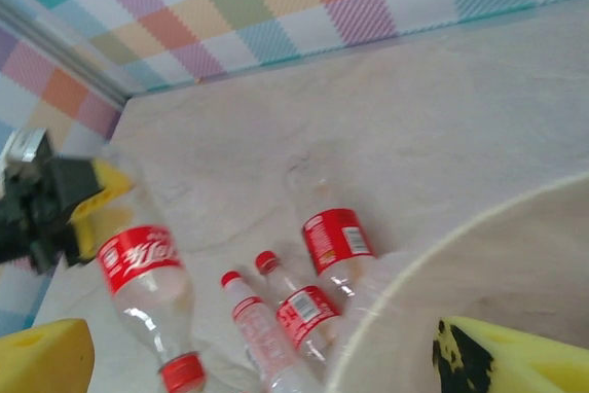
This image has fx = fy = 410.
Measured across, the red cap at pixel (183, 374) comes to 1.1 in.
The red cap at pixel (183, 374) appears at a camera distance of 11.3 in.
